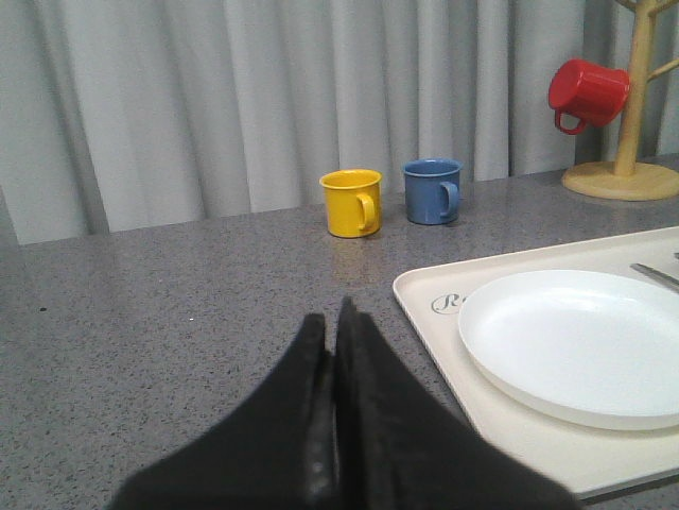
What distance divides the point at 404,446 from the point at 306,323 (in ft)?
0.171

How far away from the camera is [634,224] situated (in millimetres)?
607

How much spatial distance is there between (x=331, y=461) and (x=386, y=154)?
72.4 cm

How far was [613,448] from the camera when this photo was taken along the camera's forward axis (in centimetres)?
30.6

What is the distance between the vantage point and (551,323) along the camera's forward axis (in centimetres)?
42.8

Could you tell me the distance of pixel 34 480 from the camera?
32.5 cm

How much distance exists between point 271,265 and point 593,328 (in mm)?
335

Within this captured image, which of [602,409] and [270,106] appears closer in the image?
[602,409]

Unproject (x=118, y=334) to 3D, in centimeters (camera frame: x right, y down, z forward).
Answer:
(-20.4, 9.4, 48.0)

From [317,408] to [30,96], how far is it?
72.3 centimetres

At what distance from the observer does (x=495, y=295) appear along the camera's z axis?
0.453m

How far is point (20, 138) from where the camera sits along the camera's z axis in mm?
676

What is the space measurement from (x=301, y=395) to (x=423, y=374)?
1.060 feet

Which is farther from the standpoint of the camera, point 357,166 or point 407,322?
point 357,166

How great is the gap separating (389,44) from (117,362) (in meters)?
0.545

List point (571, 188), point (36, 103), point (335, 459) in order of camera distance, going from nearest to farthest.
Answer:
point (335, 459), point (36, 103), point (571, 188)

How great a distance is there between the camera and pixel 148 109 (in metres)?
0.689

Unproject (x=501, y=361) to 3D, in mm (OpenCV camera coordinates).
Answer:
(119, 96, 387)

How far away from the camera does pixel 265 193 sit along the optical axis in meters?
0.764

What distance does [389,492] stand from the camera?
63 mm

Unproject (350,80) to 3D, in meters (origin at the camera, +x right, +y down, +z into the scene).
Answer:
(0.014, -0.209, 0.723)

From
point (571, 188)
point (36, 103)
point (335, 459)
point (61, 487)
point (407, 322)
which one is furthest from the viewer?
point (571, 188)
